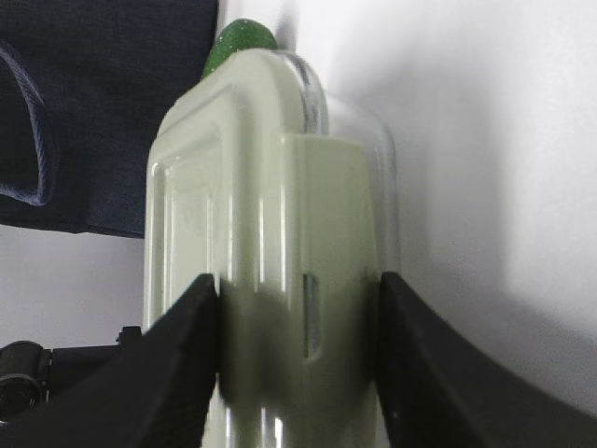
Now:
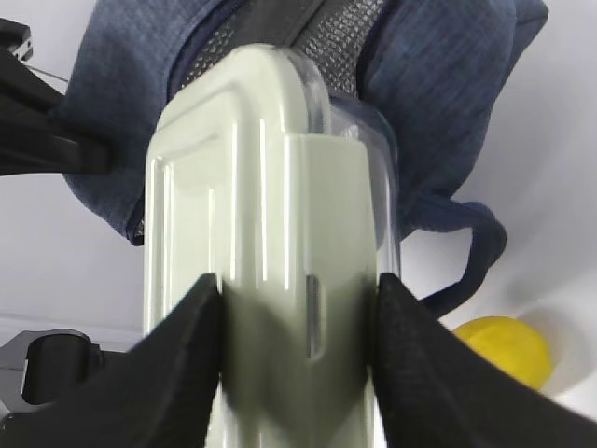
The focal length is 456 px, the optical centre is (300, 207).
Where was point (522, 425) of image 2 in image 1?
on the gripper
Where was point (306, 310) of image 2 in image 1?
moved
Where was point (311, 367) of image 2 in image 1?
moved
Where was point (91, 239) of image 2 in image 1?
[53, 289]
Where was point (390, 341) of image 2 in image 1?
on the gripper
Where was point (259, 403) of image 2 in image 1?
moved
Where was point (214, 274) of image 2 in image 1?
moved
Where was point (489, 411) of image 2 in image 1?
on the gripper
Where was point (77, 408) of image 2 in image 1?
on the gripper
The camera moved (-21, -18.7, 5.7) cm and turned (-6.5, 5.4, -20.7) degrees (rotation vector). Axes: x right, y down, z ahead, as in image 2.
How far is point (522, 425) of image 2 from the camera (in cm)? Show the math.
In image 1: it moves with the camera, so can't triangulate
Estimated depth ≈ 5.9 cm
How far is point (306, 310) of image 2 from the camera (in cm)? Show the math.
In image 1: it moved, so can't triangulate
Estimated depth ≈ 8.6 cm
